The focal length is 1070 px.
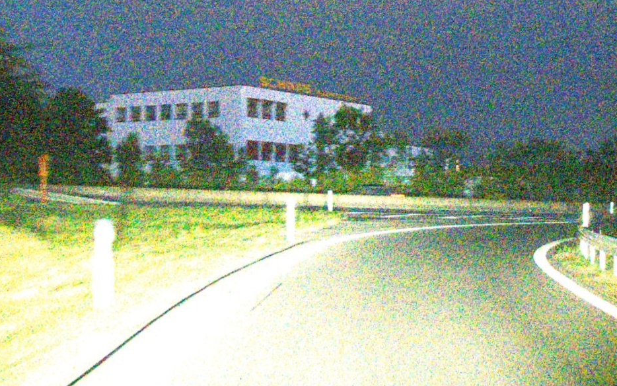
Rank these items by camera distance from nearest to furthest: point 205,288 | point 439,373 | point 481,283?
point 439,373, point 205,288, point 481,283

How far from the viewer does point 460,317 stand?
1241 centimetres

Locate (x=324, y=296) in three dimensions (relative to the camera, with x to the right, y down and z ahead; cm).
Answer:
(21, 133, 1436)

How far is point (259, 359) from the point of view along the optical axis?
913 cm

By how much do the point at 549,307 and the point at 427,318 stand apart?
97.9 inches

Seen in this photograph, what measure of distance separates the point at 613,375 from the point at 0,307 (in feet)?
23.7

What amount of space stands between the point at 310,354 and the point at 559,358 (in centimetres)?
232

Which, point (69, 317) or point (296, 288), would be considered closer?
point (69, 317)

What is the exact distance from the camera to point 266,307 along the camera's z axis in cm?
1284

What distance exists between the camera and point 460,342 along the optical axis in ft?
34.8

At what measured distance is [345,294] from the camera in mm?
14726

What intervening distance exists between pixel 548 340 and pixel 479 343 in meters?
0.98

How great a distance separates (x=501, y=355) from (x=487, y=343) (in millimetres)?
770

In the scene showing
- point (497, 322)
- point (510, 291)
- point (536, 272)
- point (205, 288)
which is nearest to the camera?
point (497, 322)

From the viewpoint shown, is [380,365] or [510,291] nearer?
[380,365]

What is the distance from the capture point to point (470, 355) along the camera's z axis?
9789 millimetres

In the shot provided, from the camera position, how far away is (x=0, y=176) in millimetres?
20409

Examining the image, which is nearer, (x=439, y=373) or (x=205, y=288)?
(x=439, y=373)

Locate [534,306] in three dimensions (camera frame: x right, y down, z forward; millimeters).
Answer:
(3009, 1442, 14143)

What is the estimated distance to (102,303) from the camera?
12.2m

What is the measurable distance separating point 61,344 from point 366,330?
10.3 ft

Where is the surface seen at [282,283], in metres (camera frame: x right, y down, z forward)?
(-0.38, 1.27, 15.77)

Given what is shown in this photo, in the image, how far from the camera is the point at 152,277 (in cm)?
1573
